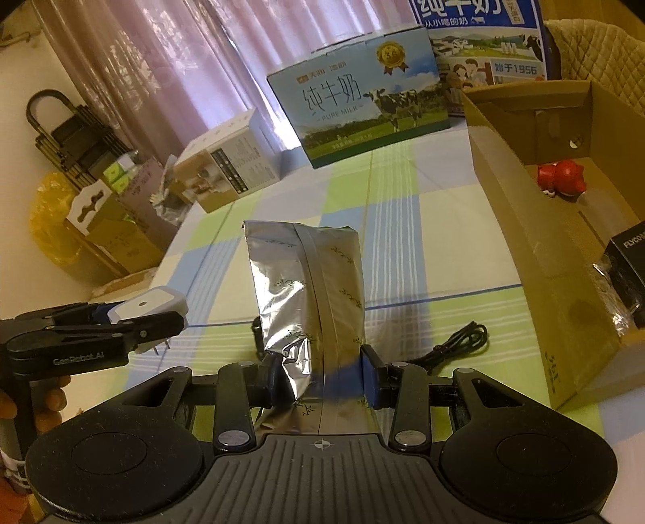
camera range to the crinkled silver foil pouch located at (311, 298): 5.1 inches.
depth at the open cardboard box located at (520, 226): 8.5 inches.
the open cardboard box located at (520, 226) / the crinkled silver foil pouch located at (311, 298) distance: 8.0 inches.
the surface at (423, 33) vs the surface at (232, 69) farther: The surface at (232, 69).
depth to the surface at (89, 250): 45.5 inches.
